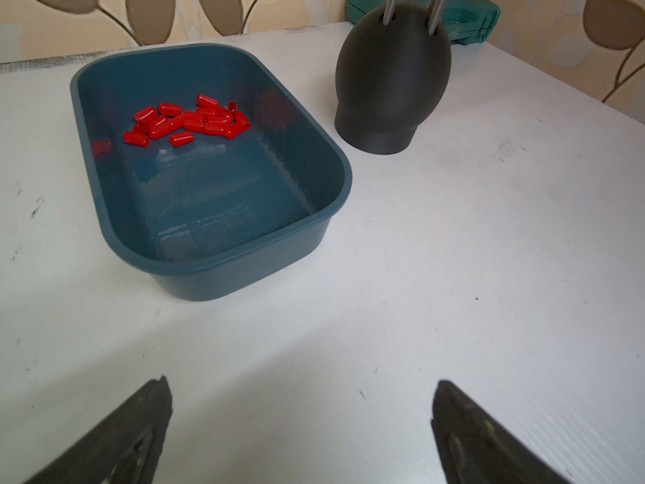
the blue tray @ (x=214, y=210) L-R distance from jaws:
Left 7.9cm.
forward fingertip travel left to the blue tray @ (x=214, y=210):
16.8cm.
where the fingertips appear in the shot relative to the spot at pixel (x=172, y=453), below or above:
Above.
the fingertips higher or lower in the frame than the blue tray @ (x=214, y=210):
Lower.
